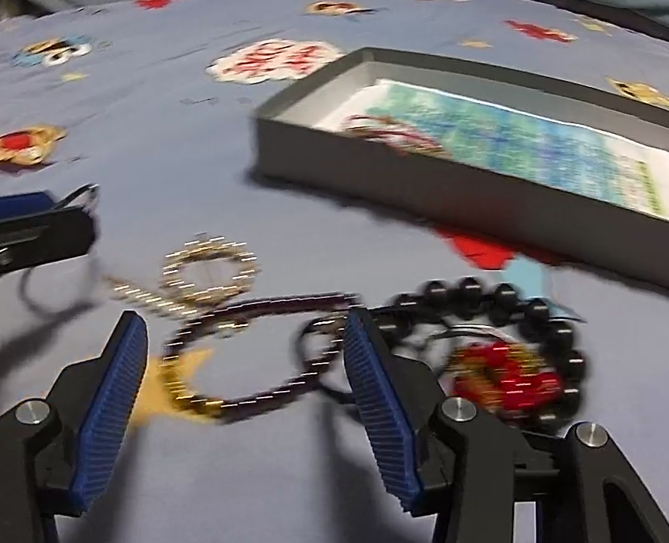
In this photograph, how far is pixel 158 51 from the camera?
17.61 inches

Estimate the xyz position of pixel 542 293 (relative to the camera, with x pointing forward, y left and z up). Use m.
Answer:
(0.193, -0.093, -0.012)

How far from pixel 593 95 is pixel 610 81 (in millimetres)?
211

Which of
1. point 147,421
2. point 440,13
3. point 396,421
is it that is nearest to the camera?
point 396,421

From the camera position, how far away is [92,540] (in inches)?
4.08

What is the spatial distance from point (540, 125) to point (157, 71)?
0.35 meters

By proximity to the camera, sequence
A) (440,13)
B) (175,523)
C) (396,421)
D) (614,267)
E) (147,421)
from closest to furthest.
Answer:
(396,421) < (175,523) < (147,421) < (614,267) < (440,13)

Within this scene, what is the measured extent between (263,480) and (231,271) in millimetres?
99

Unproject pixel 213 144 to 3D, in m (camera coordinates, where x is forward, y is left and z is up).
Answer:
(0.292, 0.079, 0.084)

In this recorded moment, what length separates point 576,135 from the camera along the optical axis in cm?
31.7

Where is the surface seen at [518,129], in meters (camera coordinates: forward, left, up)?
(0.325, -0.144, 0.101)

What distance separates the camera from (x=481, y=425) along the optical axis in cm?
8.1

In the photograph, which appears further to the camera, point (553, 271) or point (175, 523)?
point (553, 271)

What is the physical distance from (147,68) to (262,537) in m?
0.43

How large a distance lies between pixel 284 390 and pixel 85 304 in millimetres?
94

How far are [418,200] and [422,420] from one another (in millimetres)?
158

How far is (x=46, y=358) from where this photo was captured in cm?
15.1

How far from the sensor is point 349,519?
0.387 feet

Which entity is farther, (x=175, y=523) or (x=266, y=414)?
(x=266, y=414)

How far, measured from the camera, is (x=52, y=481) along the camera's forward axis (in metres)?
0.06

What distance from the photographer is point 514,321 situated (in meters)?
0.18

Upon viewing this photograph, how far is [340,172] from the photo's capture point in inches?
9.37

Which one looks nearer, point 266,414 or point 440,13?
point 266,414
